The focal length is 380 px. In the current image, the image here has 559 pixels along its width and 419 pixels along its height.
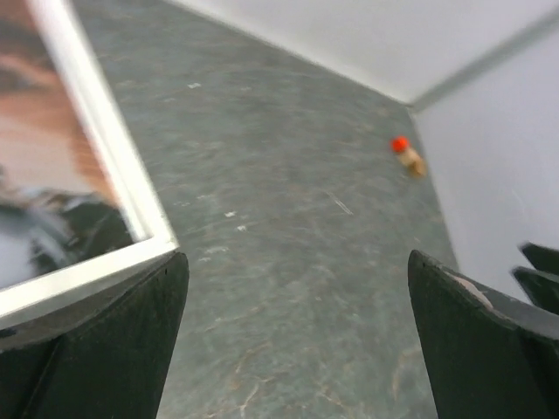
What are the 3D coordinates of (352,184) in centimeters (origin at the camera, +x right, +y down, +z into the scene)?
(14.0, -4.8, 71.7)

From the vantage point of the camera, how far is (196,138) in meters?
0.534

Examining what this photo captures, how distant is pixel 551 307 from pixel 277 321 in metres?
0.318

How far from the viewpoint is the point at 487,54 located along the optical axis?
0.861 meters

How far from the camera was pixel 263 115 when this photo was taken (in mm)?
634

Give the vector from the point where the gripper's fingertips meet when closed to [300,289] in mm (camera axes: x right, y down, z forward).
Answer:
(25, 98, 403)

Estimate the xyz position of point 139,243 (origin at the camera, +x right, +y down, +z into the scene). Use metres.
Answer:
(-0.153, 0.038, 0.423)

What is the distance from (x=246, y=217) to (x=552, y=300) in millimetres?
374

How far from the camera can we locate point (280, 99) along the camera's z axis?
26.52 inches

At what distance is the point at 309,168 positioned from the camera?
0.659 meters

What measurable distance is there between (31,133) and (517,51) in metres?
0.951

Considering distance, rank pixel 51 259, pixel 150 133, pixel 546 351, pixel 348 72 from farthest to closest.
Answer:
pixel 348 72 > pixel 150 133 > pixel 51 259 > pixel 546 351

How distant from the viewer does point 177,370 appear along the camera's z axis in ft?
1.348

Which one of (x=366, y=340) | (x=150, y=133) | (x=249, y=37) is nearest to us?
(x=150, y=133)

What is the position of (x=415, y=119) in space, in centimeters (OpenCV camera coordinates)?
(36.6, -24.4, 99.6)

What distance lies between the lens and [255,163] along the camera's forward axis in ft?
1.918

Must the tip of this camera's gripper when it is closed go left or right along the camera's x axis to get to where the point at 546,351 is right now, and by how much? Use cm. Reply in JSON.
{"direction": "right", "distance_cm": 3.9}

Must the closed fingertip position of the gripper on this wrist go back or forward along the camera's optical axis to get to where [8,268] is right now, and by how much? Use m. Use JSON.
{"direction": "forward", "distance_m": 0.205}

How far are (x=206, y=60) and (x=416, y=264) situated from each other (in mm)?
554

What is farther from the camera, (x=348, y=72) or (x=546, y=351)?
(x=348, y=72)

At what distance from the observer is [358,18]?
0.721 m

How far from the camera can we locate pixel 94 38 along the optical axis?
0.493m

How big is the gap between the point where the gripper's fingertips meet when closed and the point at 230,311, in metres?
0.347

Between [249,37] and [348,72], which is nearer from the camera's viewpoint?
[249,37]

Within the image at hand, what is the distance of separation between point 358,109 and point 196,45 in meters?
0.385

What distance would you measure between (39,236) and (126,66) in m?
0.251

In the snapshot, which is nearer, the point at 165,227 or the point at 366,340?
the point at 165,227
